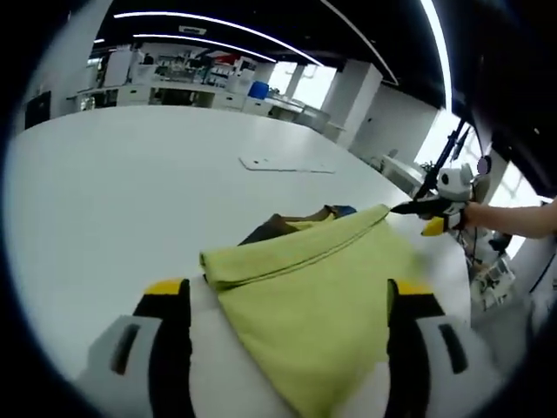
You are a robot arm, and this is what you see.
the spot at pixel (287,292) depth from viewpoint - 16.1 centimeters
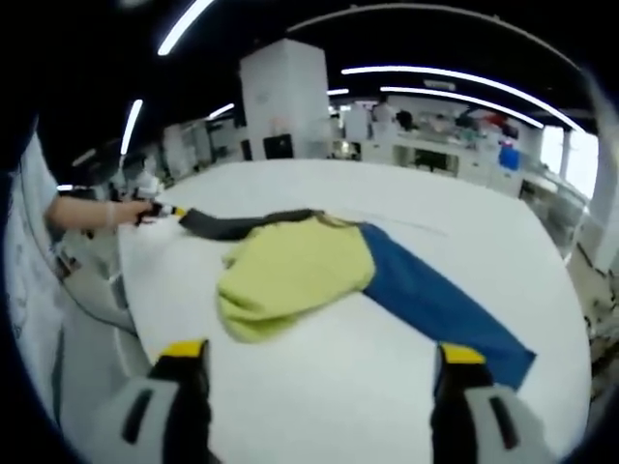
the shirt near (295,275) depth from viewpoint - 33.5 centimeters
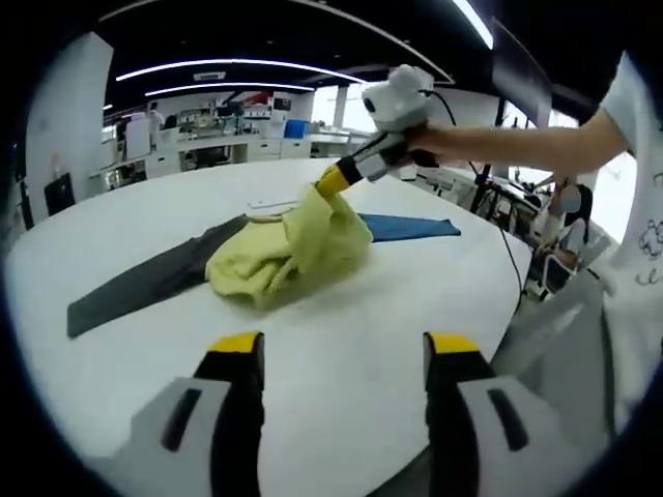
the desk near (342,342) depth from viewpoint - 24.3 centimeters
